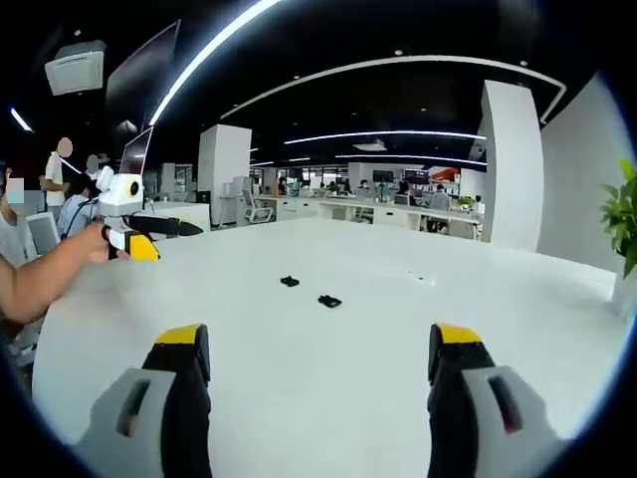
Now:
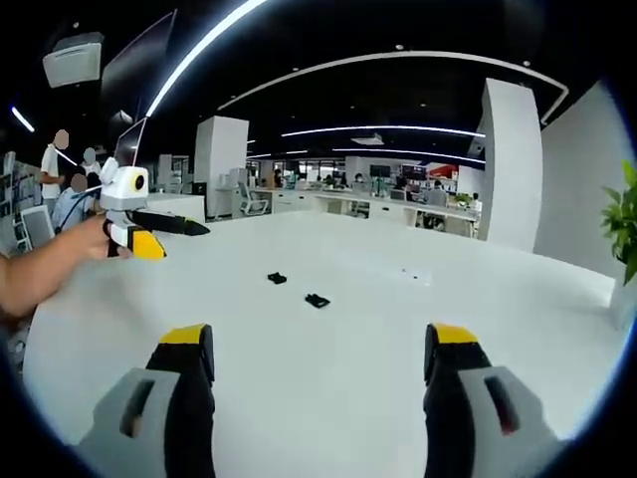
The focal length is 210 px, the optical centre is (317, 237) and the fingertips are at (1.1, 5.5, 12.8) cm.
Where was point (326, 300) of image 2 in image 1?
[338, 300]
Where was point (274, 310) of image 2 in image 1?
[284, 311]
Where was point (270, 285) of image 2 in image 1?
[282, 288]
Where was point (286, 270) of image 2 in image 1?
[297, 273]
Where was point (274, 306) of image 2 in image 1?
[284, 307]
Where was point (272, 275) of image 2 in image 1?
[284, 278]
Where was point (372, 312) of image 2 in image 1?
[381, 311]
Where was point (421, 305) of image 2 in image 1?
[426, 304]
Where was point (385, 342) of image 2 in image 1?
[394, 338]
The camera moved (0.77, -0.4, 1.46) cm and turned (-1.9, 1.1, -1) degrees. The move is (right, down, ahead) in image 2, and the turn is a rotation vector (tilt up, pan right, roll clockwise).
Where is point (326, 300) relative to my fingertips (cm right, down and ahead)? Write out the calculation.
Match in image 1: (338, 300)
Lens distortion: small
Without the rotation = (338, 300) rotated by (1.9, -1.1, 1) degrees = (333, 293)
Parallax in x = 333 - 326 = 7 px, too small to triangulate
Depth by eye ~ 27.0 cm
Right of the camera ~ 1.2 cm
Down from the camera ~ 8.4 cm
Offset = (right, down, depth) - fingertips = (1.2, 8.4, 27.0) - (1.1, 5.5, 12.8) = (0.1, 2.9, 14.2) cm
Would closing now pinch that exact spot? no
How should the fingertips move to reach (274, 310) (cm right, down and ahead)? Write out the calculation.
Match in image 1: (284, 311)
Lens distortion: small
Without the rotation = (284, 311) rotated by (1.9, -1.1, 1) degrees = (279, 303)
Parallax in y = 303 - 310 = -7 px, too small to triangulate
Depth by eye ~ 24.7 cm
Right of the camera ~ -5.4 cm
Down from the camera ~ 9.1 cm
Offset = (right, down, depth) - fingertips = (-5.4, 9.1, 24.7) - (1.1, 5.5, 12.8) = (-6.5, 3.6, 11.9) cm
Would closing now pinch that exact spot? no
